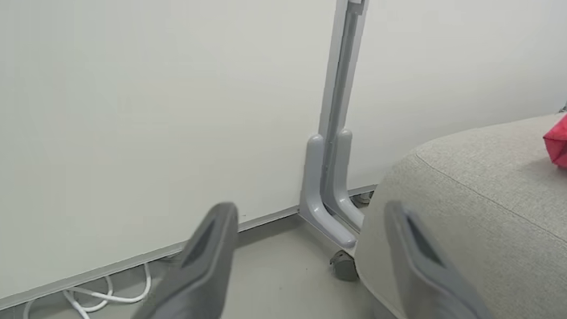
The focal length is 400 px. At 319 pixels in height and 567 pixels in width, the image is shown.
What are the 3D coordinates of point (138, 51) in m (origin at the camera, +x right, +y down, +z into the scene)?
(-0.189, -0.141, 0.545)

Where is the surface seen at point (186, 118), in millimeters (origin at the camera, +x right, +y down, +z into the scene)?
(-146, -62, 621)

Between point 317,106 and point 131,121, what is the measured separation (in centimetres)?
33.7

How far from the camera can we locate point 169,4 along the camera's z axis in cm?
54.2

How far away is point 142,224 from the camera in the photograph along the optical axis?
25.79 inches

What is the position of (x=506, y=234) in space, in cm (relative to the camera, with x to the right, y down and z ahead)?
(23.9, 8.0, 39.3)

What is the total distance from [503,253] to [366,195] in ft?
1.911

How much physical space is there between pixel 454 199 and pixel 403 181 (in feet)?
0.277

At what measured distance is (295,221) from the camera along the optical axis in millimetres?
929

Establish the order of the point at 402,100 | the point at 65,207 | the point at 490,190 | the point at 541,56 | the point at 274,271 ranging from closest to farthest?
the point at 490,190
the point at 65,207
the point at 274,271
the point at 402,100
the point at 541,56

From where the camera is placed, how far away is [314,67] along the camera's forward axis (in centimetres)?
71.5

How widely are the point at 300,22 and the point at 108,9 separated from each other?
291 mm

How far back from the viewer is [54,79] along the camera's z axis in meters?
0.505

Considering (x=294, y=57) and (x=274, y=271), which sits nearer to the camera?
(x=294, y=57)

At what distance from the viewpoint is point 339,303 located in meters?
0.705

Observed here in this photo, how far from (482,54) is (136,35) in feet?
2.654

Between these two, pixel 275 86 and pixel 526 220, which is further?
pixel 275 86

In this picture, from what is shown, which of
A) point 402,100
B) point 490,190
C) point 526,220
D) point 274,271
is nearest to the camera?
point 526,220

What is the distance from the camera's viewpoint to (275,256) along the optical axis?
81.3 cm

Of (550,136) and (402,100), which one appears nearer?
(550,136)

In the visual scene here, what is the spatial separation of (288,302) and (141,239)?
277mm

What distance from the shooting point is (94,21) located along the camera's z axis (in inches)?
19.79

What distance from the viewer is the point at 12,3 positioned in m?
0.454
